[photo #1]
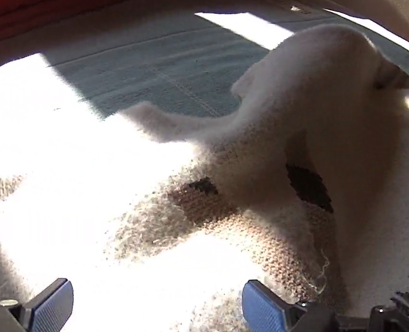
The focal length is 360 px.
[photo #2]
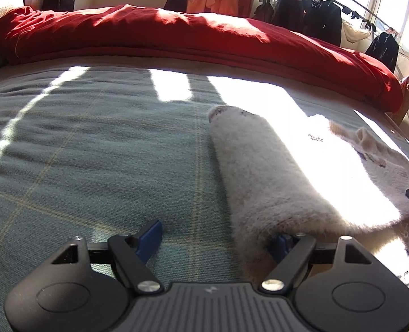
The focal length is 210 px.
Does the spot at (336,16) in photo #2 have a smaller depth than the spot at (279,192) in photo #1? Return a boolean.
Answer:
false
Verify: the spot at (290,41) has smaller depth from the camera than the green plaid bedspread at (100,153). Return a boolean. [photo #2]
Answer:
false
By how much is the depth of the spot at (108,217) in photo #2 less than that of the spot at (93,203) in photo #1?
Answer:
7.9 cm
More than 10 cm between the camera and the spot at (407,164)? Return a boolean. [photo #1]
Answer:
true
